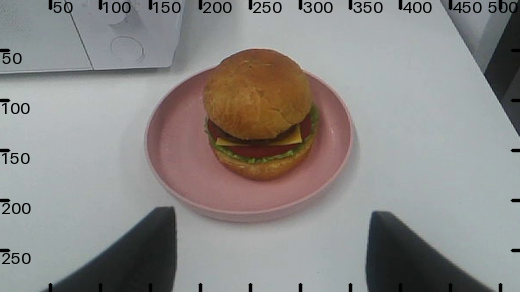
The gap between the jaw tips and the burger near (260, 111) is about 0.231 metres.
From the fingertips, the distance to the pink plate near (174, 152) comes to 0.301 metres.
